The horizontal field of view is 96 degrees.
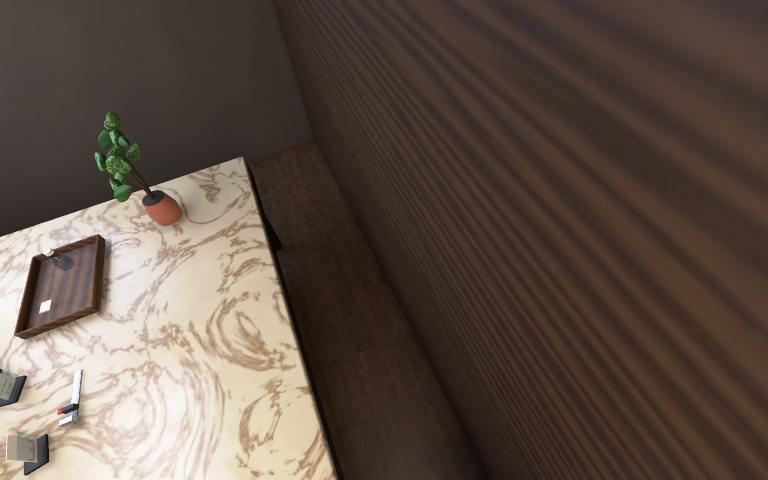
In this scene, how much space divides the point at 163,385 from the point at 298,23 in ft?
5.387

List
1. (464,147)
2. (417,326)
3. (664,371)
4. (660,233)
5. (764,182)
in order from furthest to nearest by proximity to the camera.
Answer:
(417,326)
(464,147)
(664,371)
(660,233)
(764,182)

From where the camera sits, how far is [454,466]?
1.599m

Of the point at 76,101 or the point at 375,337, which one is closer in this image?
the point at 375,337

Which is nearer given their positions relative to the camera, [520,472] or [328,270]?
[520,472]

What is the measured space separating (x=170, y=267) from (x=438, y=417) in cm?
142.3

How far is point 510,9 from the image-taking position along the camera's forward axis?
393 mm

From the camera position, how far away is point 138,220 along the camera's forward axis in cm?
166.8

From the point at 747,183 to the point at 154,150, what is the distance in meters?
3.157

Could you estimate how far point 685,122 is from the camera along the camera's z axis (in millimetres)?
270

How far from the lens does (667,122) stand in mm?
282

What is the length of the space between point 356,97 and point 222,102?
72.79 inches

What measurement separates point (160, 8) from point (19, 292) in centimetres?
169.5

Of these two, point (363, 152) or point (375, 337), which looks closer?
point (363, 152)

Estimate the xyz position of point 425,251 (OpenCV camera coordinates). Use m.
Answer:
(0.131, 0.036, 1.097)

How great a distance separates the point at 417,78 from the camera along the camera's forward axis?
68.3 cm

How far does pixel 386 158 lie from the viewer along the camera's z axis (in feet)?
3.651

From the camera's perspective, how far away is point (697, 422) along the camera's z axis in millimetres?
367

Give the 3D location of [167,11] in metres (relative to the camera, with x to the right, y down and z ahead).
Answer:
(-1.283, -1.355, 2.066)

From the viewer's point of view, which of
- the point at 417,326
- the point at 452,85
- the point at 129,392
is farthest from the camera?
the point at 417,326

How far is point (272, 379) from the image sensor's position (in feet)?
3.842

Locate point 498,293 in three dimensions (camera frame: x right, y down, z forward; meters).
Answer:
(0.233, 0.109, 0.708)

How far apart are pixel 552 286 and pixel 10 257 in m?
2.243
